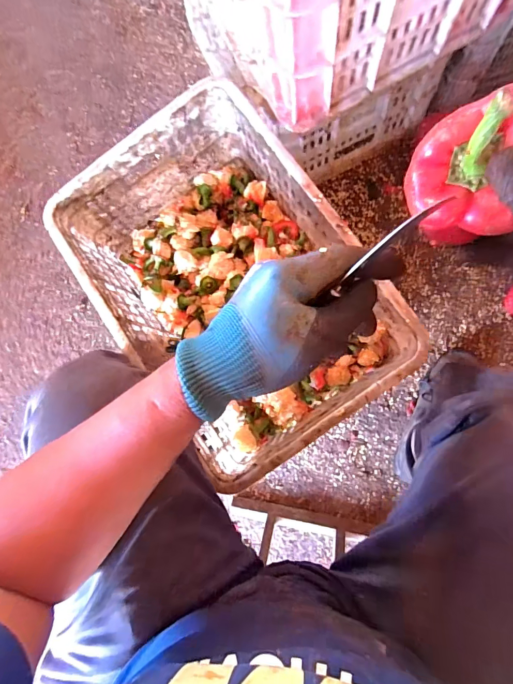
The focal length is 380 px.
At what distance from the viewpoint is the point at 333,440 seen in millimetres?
757

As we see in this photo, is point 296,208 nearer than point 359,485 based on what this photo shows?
Yes

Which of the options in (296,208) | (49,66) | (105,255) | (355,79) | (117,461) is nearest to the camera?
(117,461)

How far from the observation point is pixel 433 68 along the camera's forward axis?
1.985ft

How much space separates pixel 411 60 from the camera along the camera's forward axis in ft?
1.636

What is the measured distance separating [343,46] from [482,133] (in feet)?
1.027

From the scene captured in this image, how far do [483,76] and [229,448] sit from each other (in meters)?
0.790

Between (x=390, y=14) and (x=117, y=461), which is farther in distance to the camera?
(x=390, y=14)

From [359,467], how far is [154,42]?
1.059 m

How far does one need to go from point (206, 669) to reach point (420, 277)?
2.400ft

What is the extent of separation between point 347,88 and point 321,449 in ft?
1.997

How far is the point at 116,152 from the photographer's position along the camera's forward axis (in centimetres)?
56.3

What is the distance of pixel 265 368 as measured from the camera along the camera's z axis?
0.249m

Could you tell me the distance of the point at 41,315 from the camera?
0.869 meters

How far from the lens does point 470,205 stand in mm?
233

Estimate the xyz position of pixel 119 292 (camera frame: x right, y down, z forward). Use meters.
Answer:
(-0.230, -0.083, 0.635)

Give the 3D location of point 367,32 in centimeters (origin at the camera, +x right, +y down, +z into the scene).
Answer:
(12.4, -34.4, 42.1)

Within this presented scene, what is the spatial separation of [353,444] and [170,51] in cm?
97.6

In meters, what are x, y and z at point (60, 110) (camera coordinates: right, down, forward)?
(-0.472, -0.555, 0.909)

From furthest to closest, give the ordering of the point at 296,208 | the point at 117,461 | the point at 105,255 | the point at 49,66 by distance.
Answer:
the point at 49,66
the point at 105,255
the point at 296,208
the point at 117,461

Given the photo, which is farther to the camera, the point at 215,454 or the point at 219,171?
the point at 219,171

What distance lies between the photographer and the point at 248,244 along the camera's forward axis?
66.1 centimetres

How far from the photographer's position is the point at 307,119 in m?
0.516
